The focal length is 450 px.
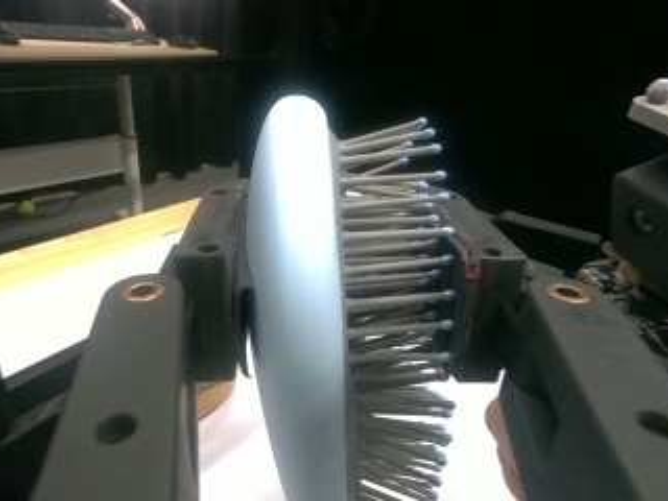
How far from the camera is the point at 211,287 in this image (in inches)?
3.21

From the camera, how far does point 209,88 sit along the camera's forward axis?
2.220m

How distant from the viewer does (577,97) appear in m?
1.069

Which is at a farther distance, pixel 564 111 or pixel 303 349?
pixel 564 111

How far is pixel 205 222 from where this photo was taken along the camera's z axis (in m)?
0.094

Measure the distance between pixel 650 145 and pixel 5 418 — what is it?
48.14 inches

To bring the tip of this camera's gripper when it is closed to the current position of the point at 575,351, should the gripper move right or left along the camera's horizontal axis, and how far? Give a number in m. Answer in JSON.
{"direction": "right", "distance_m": 0.036}

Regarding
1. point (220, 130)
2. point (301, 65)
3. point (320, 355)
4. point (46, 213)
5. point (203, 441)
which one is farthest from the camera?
point (220, 130)

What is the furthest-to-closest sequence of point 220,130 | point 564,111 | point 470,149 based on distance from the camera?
point 220,130, point 470,149, point 564,111

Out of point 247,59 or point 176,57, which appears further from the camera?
point 247,59

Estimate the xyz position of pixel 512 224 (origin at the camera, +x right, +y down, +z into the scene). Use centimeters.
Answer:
(6.7, -1.0, 17.4)

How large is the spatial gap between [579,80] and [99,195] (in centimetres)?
195.2

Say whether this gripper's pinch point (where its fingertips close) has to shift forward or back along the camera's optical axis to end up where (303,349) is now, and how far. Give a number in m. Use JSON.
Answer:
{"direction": "back", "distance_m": 0.028}

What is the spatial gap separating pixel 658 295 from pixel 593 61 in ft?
3.585

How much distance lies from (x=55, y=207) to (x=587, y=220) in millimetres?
2003

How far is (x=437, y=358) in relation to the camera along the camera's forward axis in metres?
0.093

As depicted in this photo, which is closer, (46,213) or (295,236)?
(295,236)

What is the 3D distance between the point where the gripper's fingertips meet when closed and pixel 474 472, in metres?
0.244

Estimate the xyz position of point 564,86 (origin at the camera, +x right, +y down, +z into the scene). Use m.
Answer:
(0.533, -0.380, 1.079)

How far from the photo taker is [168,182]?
2253 mm

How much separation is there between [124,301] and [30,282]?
1.311 ft

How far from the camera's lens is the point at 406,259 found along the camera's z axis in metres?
0.097

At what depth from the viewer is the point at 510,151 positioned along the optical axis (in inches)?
47.41

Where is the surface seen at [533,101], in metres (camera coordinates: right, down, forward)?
(0.485, -0.365, 1.133)

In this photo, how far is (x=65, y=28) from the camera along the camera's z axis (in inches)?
51.90

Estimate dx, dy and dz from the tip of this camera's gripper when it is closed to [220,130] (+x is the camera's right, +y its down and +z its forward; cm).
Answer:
(-60.3, -63.1, 226.0)

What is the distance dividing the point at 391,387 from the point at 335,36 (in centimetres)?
159.1
